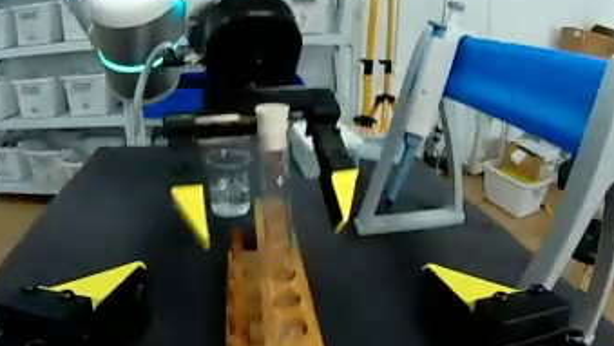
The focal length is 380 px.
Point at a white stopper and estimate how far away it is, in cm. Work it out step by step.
Position in the image: (272, 115)
Edge pixels: (272, 104), (272, 151)
Span in pixels = 151 − 104 = 47 px
Real span ≈ 3.0 cm
Depth = focal length × real span / span in pixels = 380 × 3.0 / 47 = 24.3 cm
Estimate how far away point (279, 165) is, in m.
0.25
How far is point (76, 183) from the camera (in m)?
0.62
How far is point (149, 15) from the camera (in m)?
0.36
